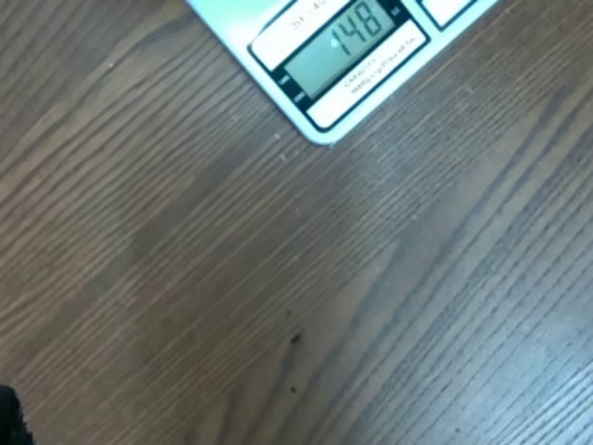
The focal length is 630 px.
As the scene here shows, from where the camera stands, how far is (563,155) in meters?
0.31

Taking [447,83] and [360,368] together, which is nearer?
[447,83]

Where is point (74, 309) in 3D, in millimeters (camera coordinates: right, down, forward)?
(-113, 44, 327)

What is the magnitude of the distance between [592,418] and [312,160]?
0.671 ft

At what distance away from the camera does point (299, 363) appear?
1.079ft

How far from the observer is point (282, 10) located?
0.925 feet

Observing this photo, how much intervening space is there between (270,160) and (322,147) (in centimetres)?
2.7

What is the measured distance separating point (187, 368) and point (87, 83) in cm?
15.2

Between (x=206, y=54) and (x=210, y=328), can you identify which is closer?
(x=206, y=54)

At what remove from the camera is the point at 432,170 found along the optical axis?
31.2 cm

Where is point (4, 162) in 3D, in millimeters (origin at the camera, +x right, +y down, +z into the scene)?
(-144, -30, 317)

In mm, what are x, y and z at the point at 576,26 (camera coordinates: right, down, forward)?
(139, -98, 299)

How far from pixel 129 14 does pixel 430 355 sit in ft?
0.75

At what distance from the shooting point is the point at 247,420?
335mm

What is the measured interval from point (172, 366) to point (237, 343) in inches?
1.42

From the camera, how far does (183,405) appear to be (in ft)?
1.09

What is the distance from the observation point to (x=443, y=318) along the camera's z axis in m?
0.32

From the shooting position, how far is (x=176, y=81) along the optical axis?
30.8 cm

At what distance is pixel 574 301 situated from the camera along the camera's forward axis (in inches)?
12.61

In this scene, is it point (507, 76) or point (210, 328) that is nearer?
point (507, 76)

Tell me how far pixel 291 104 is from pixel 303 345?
0.12m
